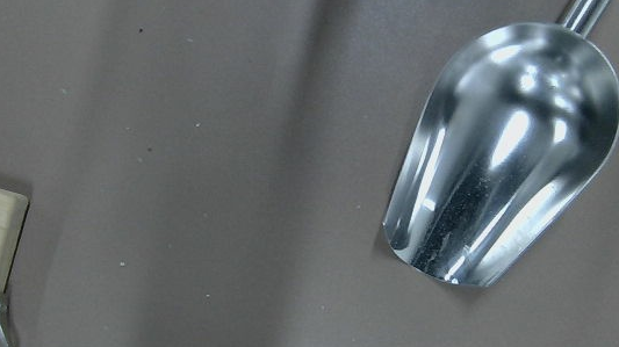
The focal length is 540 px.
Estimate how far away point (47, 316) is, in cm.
32.9
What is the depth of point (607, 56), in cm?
31.8
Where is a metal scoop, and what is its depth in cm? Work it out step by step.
Position in the image: (509, 172)
Edge pixels: (454, 55), (612, 147)
Size in pixels = sqrt((612 - 454)^2 + (147 - 55)^2) = 183 px
Actual size ≈ 9.5 cm
Depth = focal length * actual size / size in pixels = 540 * 9.5 / 183 = 28.0 cm
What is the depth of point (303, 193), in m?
0.324
